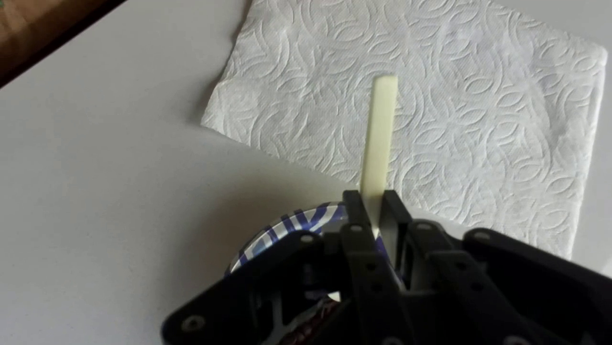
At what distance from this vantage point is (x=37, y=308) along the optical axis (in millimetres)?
208

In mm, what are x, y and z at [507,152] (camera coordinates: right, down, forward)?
(146, -17, 259)

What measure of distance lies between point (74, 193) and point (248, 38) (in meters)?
0.152

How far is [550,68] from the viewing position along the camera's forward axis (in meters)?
0.273

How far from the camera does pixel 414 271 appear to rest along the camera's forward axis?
0.123 metres

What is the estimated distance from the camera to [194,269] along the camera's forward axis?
222 millimetres

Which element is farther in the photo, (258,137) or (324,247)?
(258,137)

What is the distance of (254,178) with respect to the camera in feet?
0.772

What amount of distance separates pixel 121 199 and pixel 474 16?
0.288 metres

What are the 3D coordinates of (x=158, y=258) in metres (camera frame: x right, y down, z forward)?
(-0.094, 0.052, 0.220)

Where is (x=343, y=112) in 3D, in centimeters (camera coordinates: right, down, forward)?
(2.5, -4.4, 24.8)

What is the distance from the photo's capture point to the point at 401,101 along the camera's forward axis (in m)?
0.254

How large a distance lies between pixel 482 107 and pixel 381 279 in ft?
0.704

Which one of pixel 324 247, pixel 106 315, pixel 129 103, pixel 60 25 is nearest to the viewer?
pixel 324 247

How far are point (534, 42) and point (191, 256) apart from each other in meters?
0.301

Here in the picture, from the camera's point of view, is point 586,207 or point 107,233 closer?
point 107,233

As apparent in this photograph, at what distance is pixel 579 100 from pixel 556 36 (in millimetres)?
55

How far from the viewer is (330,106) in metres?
0.247

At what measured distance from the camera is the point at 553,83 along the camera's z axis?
0.890 ft

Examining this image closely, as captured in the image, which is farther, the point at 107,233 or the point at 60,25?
the point at 60,25

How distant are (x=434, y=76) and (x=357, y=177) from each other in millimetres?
97

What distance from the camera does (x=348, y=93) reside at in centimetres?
25.0

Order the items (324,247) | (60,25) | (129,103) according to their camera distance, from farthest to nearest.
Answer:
(60,25) → (129,103) → (324,247)
